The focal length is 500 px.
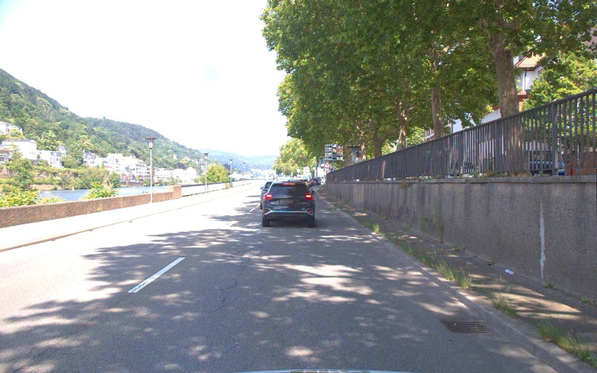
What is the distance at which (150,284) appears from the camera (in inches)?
289

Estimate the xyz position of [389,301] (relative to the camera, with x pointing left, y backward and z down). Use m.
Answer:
(-1.13, -6.60, 1.48)

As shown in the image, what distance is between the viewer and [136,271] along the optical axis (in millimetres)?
8499

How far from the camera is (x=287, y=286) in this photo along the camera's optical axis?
24.1 feet

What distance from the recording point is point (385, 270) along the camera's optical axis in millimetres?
8845

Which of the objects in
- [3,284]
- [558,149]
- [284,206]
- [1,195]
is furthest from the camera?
[1,195]

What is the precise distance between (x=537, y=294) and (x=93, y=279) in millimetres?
6412

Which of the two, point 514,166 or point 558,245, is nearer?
point 558,245

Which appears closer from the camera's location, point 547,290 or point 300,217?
point 547,290

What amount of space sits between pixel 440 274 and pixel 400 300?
5.25ft

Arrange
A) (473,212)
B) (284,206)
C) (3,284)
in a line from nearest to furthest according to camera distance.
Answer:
(3,284) < (473,212) < (284,206)

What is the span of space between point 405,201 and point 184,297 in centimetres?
1067

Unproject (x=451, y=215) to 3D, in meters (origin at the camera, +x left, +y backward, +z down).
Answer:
(-3.33, -11.25, 0.69)

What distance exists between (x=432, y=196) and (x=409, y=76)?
9.21 metres

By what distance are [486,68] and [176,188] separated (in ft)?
91.4

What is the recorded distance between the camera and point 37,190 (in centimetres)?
2065

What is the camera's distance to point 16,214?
17529 millimetres

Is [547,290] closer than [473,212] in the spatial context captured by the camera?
Yes

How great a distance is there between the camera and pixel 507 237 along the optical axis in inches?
327

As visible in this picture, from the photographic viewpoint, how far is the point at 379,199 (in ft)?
68.5

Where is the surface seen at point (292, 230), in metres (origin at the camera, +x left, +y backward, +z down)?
(0.34, -15.58, 1.39)

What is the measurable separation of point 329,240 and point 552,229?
6.91 meters

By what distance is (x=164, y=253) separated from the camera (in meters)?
10.6
